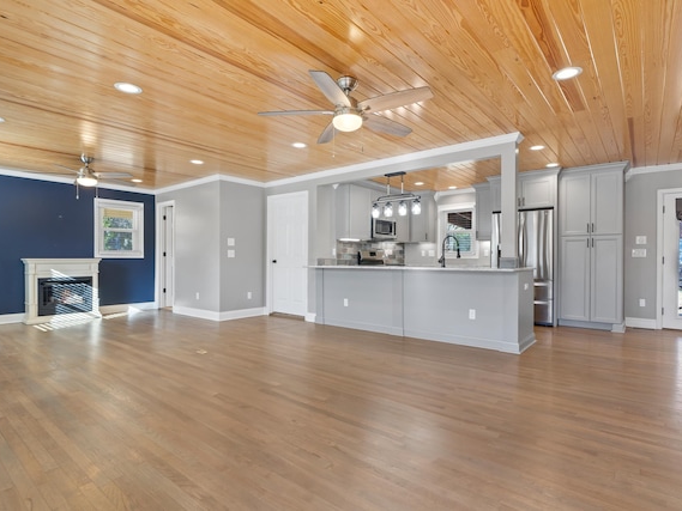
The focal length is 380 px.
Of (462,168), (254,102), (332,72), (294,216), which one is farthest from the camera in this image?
(294,216)

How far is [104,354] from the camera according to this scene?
419 cm

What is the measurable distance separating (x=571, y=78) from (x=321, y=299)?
4371mm

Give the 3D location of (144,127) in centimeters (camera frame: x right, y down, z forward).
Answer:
(-214, -140, 418)

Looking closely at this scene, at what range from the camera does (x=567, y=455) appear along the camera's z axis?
201cm

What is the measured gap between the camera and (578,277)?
5594 mm

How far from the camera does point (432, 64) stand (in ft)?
8.88

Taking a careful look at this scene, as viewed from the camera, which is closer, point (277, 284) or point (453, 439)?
point (453, 439)

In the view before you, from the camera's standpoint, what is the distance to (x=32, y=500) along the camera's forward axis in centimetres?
171

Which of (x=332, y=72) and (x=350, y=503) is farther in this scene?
(x=332, y=72)

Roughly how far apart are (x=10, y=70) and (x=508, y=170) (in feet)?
15.1

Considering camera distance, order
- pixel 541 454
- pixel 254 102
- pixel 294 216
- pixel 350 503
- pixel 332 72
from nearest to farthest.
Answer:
1. pixel 350 503
2. pixel 541 454
3. pixel 332 72
4. pixel 254 102
5. pixel 294 216

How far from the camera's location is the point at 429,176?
6358mm

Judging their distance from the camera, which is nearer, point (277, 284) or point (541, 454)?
point (541, 454)

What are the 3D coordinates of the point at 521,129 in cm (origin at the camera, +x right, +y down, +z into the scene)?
(198, -138, 404)

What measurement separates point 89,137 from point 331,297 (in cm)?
376

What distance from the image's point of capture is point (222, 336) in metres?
5.12

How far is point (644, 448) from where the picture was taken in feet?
6.80

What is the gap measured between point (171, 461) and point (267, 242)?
5.26m

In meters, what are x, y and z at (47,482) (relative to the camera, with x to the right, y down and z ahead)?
(-1.40, 1.09, 1.84)

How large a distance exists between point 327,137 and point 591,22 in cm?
205

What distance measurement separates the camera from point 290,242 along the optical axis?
677 cm

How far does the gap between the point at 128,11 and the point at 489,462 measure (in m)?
3.23
